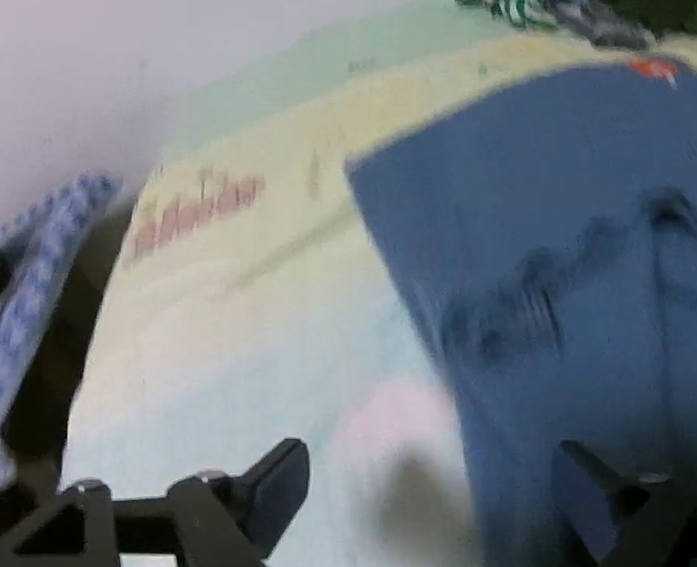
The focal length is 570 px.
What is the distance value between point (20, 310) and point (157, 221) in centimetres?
18.4

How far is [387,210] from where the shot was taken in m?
0.28

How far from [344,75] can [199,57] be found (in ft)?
0.83

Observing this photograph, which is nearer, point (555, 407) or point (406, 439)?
point (555, 407)

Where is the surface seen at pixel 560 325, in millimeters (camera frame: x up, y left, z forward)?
(-15, -80, 203)

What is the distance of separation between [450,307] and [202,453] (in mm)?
141

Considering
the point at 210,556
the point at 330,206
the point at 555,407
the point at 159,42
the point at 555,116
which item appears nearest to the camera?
the point at 210,556

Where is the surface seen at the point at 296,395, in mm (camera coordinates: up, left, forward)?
(-53, 25, 264)

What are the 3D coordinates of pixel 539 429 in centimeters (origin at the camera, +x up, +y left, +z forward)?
(-4.8, -6.3, 17.5)

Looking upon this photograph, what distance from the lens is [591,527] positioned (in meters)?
0.10

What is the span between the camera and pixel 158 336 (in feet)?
1.12

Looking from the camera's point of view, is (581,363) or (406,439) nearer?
(581,363)

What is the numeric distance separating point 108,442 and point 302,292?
141 mm

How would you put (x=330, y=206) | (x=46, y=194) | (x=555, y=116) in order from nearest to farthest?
(x=555, y=116), (x=330, y=206), (x=46, y=194)

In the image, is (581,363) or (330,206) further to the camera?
(330,206)

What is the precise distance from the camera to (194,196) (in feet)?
1.56

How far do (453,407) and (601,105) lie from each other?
0.18 metres

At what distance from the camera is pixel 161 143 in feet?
2.54

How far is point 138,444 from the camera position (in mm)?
279

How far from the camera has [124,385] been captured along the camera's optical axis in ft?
1.05

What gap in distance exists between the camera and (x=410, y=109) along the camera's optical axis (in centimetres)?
45.5

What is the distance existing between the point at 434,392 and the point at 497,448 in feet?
0.19

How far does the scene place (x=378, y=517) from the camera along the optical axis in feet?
0.66
